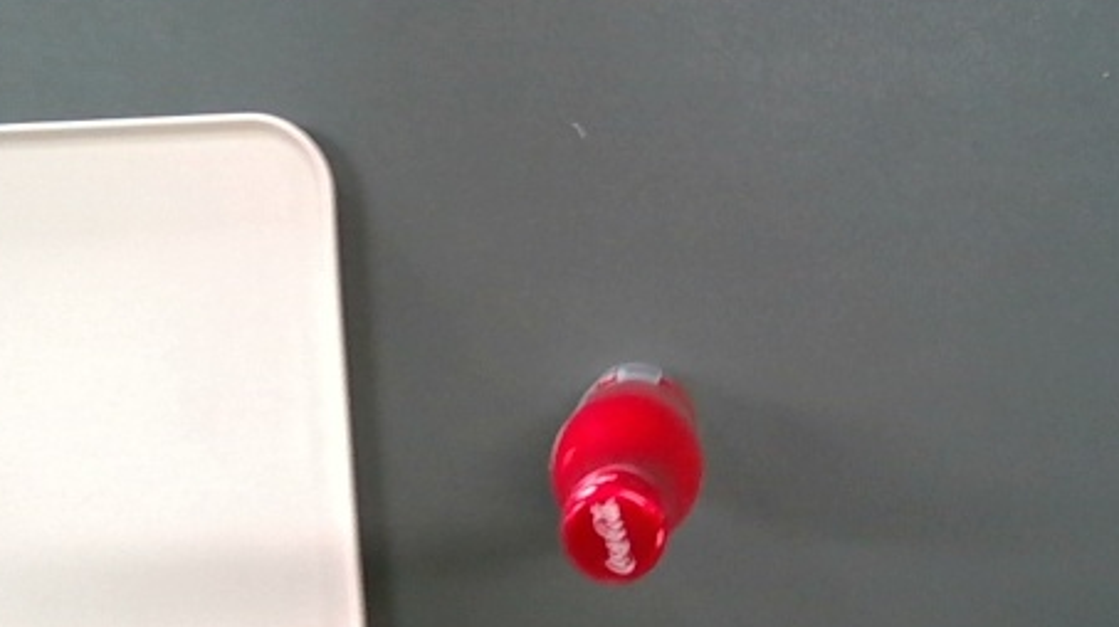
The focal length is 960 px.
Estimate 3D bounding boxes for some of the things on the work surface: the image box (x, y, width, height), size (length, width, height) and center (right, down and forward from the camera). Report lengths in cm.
- red bottle: [548, 363, 156, 220], [4.4, 4.3, 18.5], [2.6, 4.2, 33.7] cm

